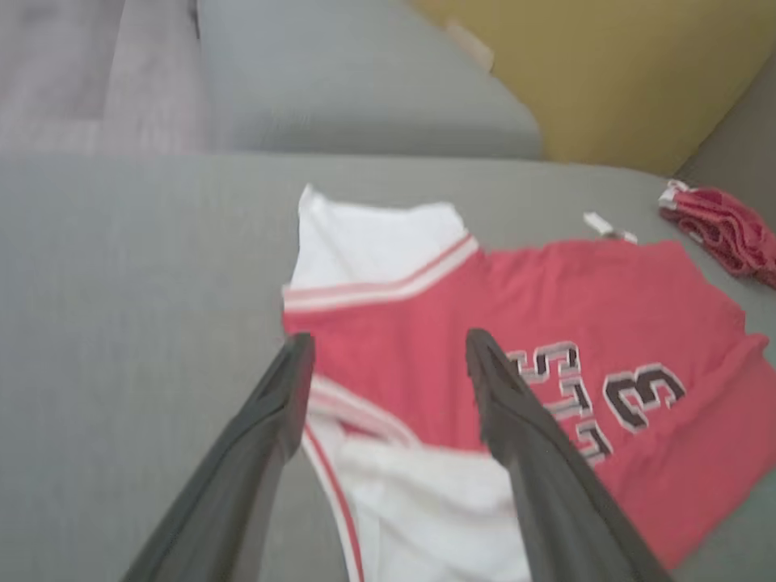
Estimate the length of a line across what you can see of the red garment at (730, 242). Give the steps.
Physical span ≈ 6.7 cm
Edges: (717, 259), (756, 213)
Apparent span = √((756 − 717)² + (259 − 213)²) = 60 px
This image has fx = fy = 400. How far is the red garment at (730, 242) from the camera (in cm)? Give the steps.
Depth = focal length × physical span ÷ apparent span = 400 × 6.7 ÷ 60 = 44.7 cm
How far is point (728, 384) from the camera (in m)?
0.304
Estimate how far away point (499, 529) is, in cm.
17.7
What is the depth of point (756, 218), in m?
0.441
